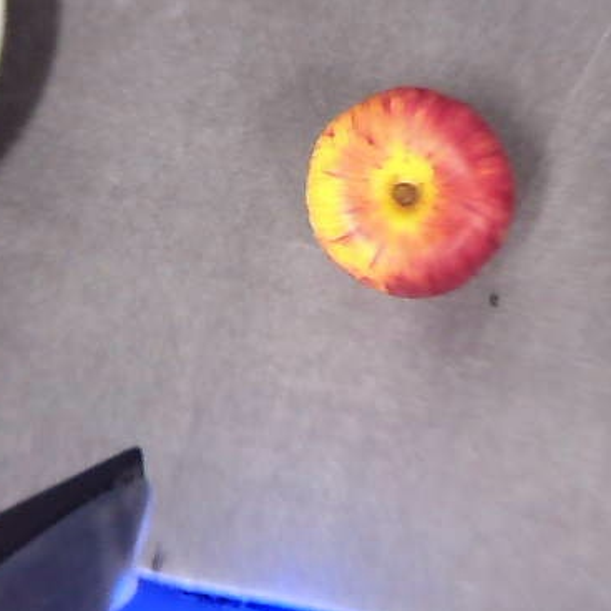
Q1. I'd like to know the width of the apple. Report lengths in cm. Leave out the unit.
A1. 6.7

